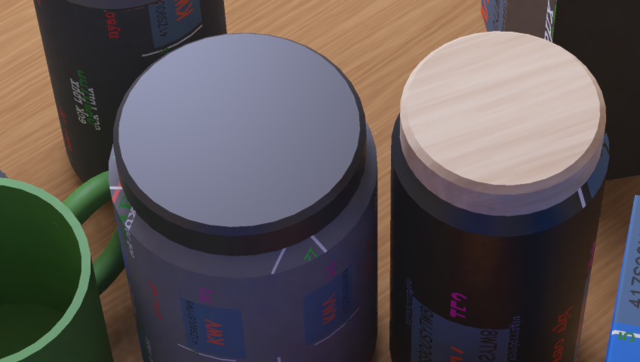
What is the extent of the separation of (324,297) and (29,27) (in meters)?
0.232

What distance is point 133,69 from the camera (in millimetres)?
684

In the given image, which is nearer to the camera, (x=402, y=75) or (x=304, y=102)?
(x=304, y=102)

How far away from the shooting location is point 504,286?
0.616 m

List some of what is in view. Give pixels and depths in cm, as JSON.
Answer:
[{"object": "mug", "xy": [53, 274], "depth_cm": 70.4}]

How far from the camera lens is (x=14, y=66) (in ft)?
2.613

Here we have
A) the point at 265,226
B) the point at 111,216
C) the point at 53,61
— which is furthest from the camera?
the point at 111,216

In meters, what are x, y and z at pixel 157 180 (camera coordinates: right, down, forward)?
(-0.050, 0.000, 0.607)

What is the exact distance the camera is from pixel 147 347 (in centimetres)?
68.4

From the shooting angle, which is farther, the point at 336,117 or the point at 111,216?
the point at 111,216

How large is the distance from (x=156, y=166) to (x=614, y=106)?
0.627 feet

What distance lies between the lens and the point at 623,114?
72.3cm

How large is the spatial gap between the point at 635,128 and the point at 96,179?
0.200 metres

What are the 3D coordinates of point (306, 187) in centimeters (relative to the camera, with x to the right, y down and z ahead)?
(-0.4, 0.2, 60.5)

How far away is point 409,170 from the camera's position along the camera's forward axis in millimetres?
604

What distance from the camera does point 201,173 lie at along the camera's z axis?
0.609 m

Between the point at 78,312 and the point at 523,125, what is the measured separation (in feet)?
0.513

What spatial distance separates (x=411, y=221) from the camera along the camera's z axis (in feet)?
2.009
